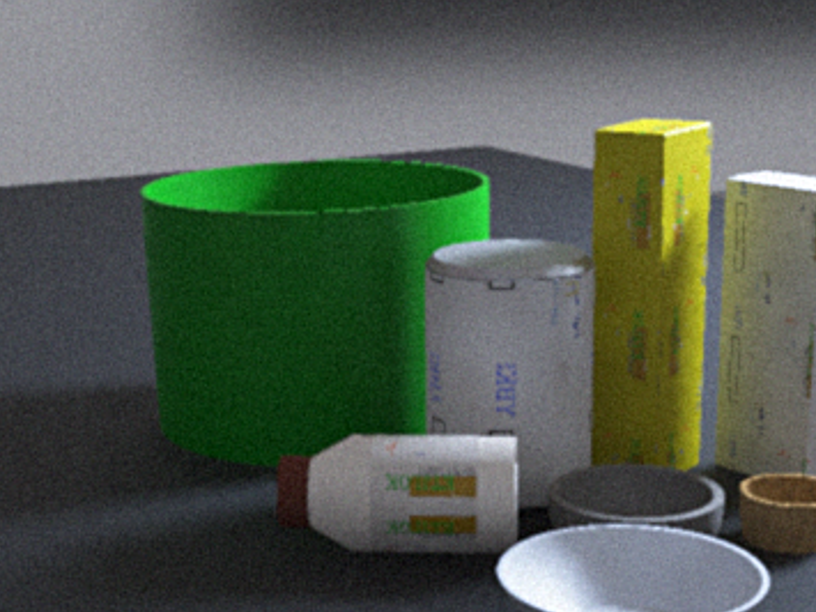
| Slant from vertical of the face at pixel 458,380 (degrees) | 0 deg |
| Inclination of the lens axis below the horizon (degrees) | 13 deg |
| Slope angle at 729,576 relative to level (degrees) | 49 deg |
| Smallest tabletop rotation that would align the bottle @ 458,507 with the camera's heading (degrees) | 86 deg |
